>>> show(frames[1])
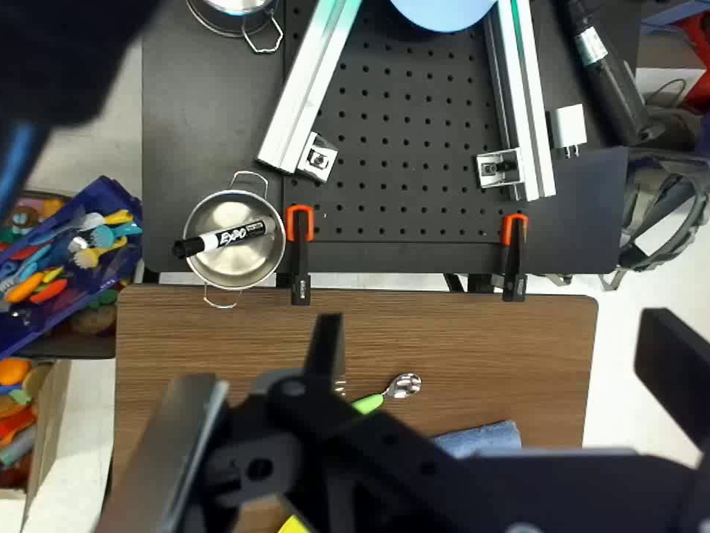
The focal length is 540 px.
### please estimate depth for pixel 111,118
1224 mm

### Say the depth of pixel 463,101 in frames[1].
621 mm

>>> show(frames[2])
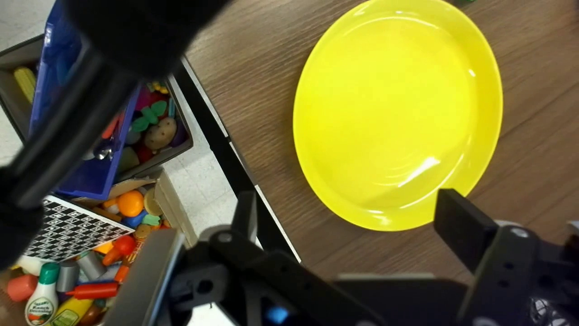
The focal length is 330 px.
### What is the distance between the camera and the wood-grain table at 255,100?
251 mm

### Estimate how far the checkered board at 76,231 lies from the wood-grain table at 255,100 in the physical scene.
625 mm

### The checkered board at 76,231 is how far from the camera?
682 mm

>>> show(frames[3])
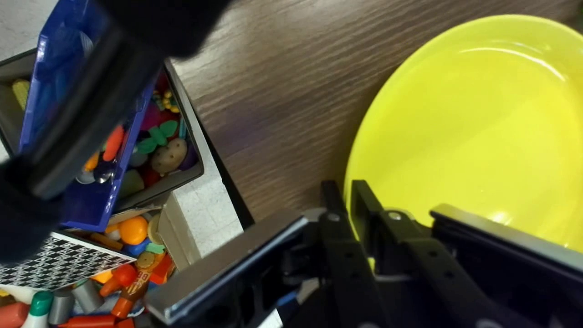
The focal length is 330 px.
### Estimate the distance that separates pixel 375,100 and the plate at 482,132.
74 mm

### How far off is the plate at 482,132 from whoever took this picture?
195 mm

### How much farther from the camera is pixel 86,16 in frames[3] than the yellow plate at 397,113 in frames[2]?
194 mm

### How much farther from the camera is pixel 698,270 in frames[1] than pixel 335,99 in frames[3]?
1455 mm

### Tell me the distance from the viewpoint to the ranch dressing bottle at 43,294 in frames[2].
744 mm

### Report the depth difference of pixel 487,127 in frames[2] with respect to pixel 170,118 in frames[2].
-439 mm

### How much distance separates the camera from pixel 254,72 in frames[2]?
248 mm

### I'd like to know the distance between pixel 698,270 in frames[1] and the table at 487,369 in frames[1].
1295 mm

